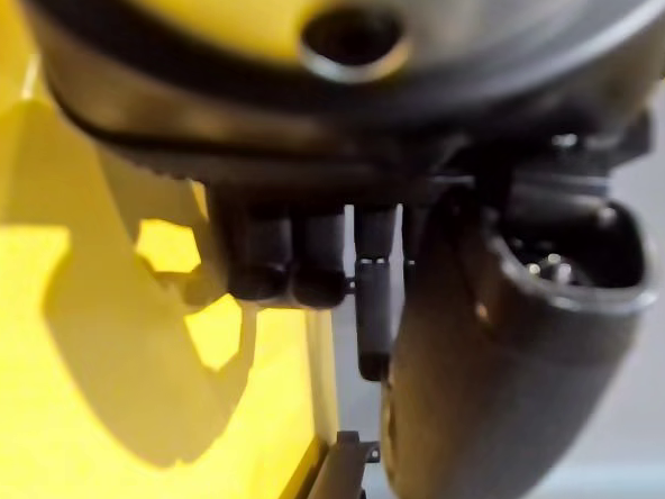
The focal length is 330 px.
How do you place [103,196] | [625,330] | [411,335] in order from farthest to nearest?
[103,196]
[411,335]
[625,330]

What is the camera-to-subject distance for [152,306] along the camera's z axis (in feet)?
0.34

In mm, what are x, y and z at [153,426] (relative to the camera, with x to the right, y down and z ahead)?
(-52, 52, 98)

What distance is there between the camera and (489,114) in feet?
0.14

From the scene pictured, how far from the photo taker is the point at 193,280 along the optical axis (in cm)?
12.6

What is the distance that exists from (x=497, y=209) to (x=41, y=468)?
9.6 cm

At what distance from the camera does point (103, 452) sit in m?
0.08

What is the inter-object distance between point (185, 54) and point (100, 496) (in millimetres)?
95

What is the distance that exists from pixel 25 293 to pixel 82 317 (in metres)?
0.01

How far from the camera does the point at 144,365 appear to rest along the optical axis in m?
0.10

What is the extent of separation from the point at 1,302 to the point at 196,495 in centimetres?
8.8

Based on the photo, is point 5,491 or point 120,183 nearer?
point 5,491

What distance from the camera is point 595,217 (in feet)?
0.16

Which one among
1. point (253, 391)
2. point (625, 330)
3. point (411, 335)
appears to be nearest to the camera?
point (625, 330)

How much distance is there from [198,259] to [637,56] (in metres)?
0.13

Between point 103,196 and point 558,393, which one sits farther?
point 103,196

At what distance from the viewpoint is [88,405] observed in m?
0.08

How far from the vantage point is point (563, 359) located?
42 mm

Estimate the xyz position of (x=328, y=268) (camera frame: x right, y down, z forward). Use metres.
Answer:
(-0.001, 0.007, 0.119)

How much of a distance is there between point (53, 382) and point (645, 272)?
0.353ft

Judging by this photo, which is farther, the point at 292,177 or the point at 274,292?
the point at 274,292

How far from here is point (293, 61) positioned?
4.4cm

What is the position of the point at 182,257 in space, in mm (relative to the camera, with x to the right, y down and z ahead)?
(-52, 3, 121)
